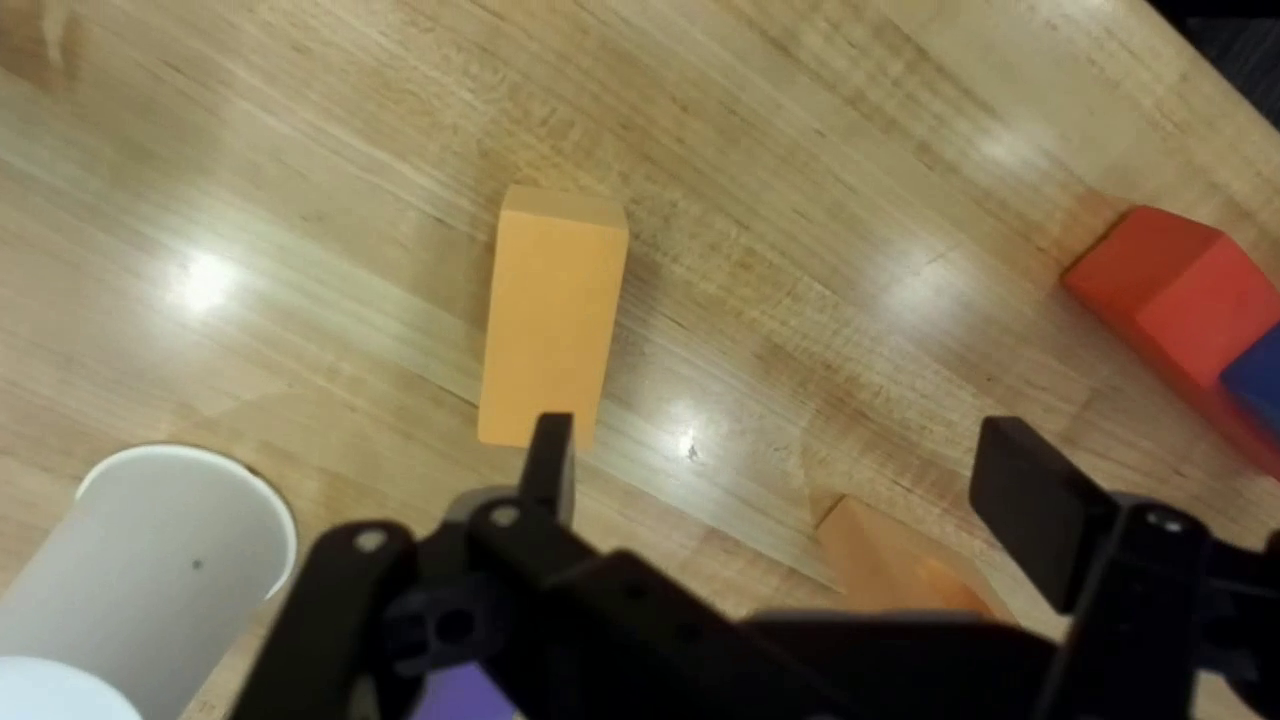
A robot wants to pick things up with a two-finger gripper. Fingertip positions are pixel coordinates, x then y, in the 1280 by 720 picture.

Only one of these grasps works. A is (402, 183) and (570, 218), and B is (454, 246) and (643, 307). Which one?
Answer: B

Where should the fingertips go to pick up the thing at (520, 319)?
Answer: [[457, 293], [635, 317]]

